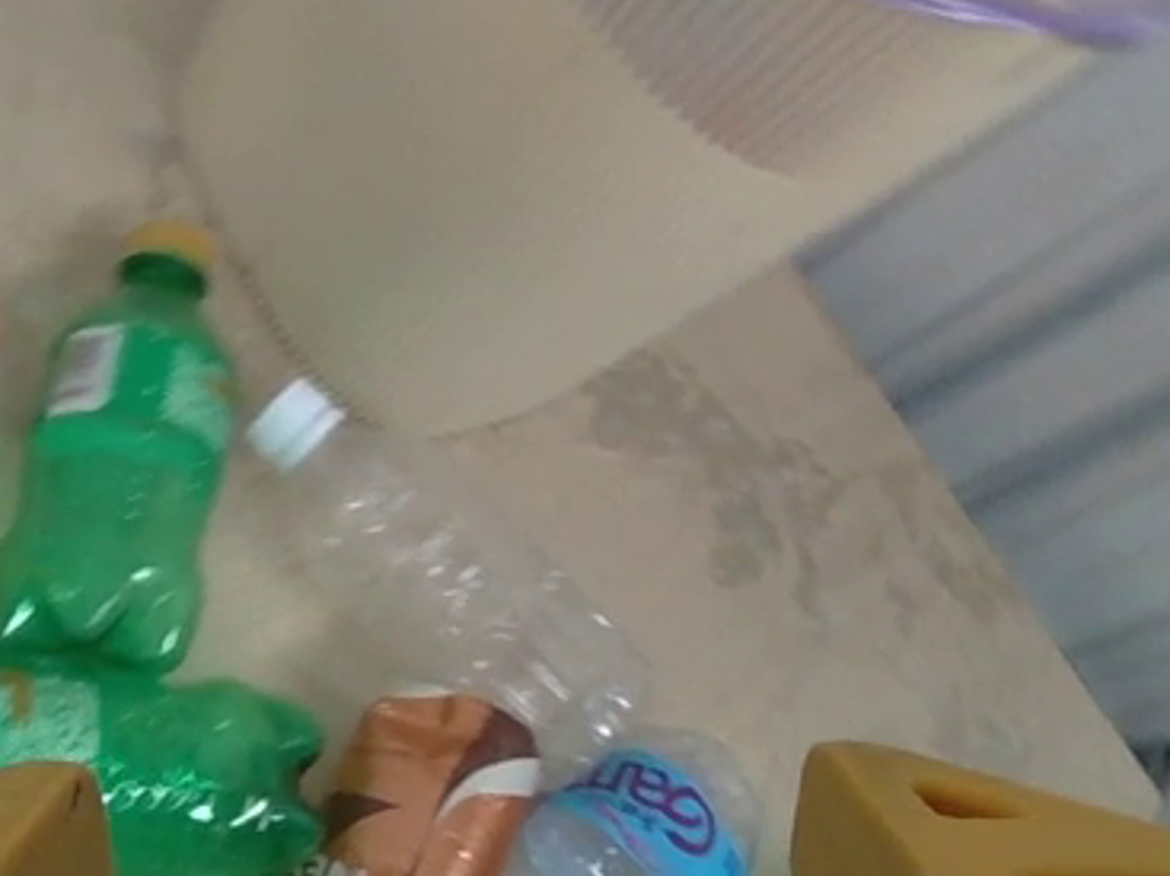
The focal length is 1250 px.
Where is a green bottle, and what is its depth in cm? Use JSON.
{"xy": [100, 552], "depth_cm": 34.7}
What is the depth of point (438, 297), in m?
0.44
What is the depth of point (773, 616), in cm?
57.0
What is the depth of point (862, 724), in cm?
56.6
